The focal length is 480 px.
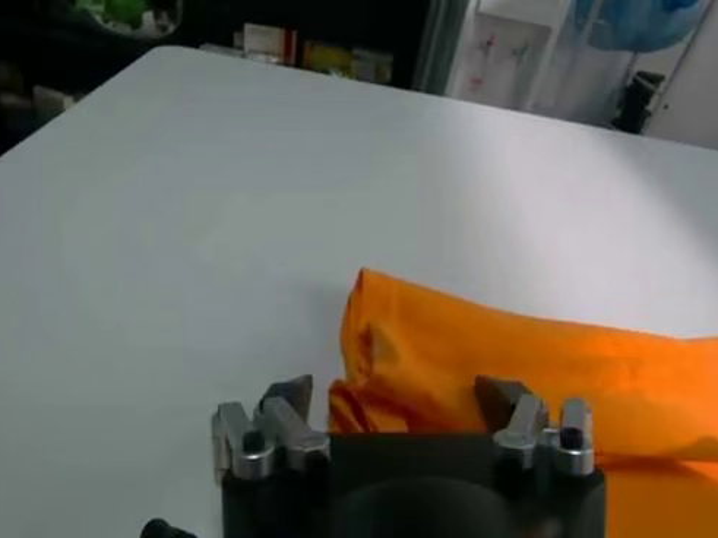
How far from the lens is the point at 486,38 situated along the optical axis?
1411mm

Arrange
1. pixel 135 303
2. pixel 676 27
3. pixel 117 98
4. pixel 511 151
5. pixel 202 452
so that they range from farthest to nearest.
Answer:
pixel 676 27, pixel 511 151, pixel 117 98, pixel 135 303, pixel 202 452

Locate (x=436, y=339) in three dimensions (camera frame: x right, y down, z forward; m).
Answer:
(0.044, 0.040, 0.268)

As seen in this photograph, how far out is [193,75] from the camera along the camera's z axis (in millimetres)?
534

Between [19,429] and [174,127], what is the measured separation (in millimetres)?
298

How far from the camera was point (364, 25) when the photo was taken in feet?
5.587

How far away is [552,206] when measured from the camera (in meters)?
0.431

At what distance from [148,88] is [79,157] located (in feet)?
0.510

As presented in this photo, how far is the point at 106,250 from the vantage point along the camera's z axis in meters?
0.288

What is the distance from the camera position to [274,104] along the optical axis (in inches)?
19.91

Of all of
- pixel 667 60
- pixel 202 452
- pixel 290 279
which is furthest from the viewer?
pixel 667 60

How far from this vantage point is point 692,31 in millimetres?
1390

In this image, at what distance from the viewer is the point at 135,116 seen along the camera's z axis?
0.434 m

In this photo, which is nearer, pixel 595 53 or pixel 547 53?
pixel 547 53

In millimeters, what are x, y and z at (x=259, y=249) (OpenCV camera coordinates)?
(-64, -13, 313)

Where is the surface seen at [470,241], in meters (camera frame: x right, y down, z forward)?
(0.084, -0.020, 0.361)

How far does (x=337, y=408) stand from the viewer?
24.7 centimetres

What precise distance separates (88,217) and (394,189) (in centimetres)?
22.6

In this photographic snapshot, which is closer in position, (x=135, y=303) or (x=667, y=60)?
(x=135, y=303)

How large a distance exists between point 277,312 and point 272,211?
0.340 feet

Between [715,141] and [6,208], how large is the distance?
8.075ft

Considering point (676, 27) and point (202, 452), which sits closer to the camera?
point (202, 452)

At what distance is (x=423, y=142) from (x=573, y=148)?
0.197 meters
